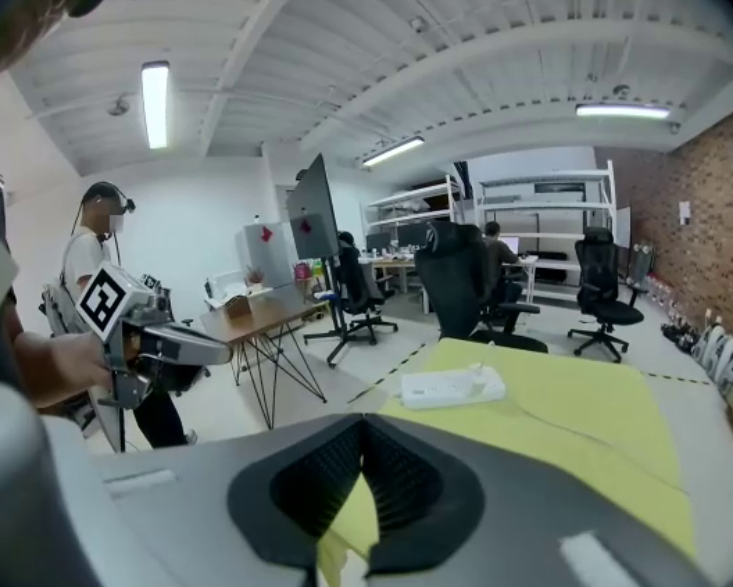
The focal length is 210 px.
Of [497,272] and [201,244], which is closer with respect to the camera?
[497,272]

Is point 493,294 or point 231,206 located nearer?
point 493,294

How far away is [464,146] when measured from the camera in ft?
10.088

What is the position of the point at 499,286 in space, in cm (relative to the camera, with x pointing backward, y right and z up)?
(-191.6, 134.2, 8.8)

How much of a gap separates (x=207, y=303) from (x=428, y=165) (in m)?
4.508

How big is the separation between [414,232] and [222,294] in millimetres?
2864

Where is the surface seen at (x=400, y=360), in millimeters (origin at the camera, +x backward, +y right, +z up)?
(-1838, 313, -610)

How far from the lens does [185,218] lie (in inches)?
85.06

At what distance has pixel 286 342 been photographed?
8.201 ft

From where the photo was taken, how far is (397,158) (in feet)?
12.834

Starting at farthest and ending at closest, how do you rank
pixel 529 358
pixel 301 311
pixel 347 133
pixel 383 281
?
pixel 347 133 → pixel 383 281 → pixel 301 311 → pixel 529 358

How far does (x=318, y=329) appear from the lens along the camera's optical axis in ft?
9.162

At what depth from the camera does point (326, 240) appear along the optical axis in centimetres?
153.7

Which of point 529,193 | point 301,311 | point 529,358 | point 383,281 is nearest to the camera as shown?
point 529,358

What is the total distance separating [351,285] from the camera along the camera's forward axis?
6.992 ft

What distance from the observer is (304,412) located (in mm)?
1316

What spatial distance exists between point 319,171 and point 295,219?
92.0 centimetres

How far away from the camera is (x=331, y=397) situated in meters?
1.452

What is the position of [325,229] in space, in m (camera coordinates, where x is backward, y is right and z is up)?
(-1.509, -0.301, 0.474)

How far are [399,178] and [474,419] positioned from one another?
16.681ft

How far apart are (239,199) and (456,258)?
299.7cm

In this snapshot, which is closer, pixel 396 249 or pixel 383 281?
pixel 383 281

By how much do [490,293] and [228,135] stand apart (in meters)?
3.788
